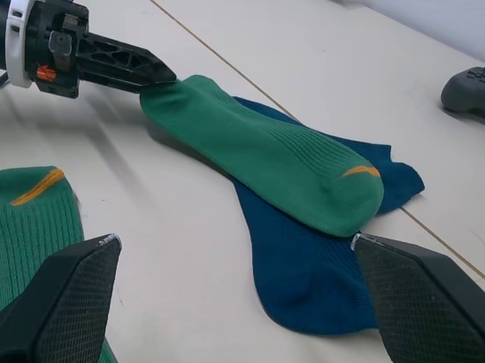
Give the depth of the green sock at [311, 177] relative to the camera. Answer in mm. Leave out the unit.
262
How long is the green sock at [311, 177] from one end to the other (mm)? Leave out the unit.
205
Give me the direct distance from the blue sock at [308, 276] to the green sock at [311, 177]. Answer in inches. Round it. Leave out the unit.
3
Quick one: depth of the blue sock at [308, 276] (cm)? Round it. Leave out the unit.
21
